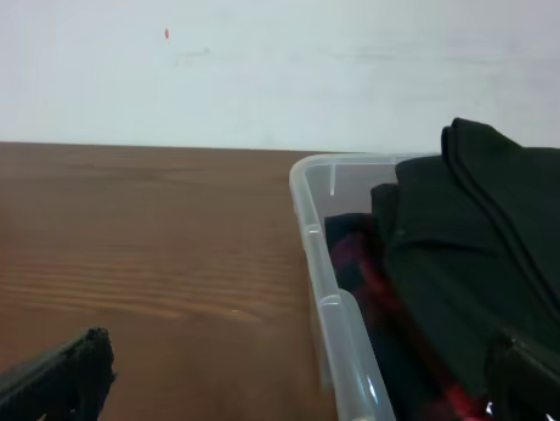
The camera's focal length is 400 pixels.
[request] Pick the nearer of the pale wall located at column 265, row 62 and the spot at column 209, row 279.
A. the pale wall located at column 265, row 62
B. the spot at column 209, row 279
[reply] B
[request] Need to know how much deeper the spot at column 150, row 129 is than the spot at column 553, row 391.
A. 55.3 centimetres
B. 38.4 centimetres
C. 79.7 centimetres
D. 26.7 centimetres
[reply] A
[request] which is nearer, the spot at column 66, row 270 or the spot at column 89, row 49
A. the spot at column 89, row 49
B. the spot at column 66, row 270
[reply] B
[request] Find which of the spot at column 276, row 175 and the spot at column 473, row 380 lies farther from the camera.
A. the spot at column 473, row 380
B. the spot at column 276, row 175
[reply] B
